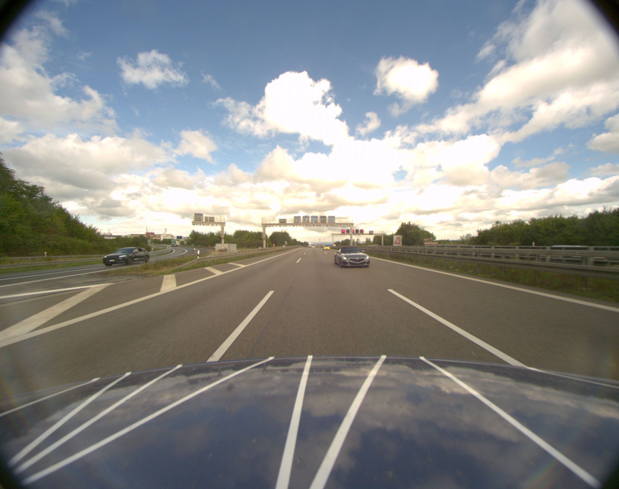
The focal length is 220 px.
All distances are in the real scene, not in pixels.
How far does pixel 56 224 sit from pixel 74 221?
17.6 ft

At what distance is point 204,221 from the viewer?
4187 cm

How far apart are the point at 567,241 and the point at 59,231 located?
10865 cm

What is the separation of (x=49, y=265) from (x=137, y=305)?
27.3m

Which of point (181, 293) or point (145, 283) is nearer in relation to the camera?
point (181, 293)

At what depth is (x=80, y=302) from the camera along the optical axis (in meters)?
7.31

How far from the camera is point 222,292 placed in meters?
8.00

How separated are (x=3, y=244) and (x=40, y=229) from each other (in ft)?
45.0

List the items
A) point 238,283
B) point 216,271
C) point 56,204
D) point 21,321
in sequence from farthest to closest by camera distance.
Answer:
point 56,204
point 216,271
point 238,283
point 21,321

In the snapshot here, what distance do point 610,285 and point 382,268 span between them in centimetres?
1153

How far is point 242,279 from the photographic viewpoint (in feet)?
35.6

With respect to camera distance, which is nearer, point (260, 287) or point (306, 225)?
point (260, 287)

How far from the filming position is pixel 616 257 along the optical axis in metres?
2.54

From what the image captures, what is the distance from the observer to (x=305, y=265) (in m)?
16.8

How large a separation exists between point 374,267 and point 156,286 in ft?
40.4

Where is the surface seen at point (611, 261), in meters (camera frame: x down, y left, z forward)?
(0.17, -3.46, 2.50)

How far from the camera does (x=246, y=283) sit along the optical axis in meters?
9.65

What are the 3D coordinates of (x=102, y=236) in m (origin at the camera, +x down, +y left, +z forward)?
(-3.09, 64.66, 67.57)

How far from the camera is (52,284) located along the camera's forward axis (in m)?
10.9

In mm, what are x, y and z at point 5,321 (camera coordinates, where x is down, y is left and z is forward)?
(1869, 7647, 5442)

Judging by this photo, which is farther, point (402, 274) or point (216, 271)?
point (216, 271)

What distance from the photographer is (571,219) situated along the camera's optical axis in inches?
1907

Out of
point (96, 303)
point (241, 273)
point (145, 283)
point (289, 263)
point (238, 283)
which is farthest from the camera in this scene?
point (289, 263)
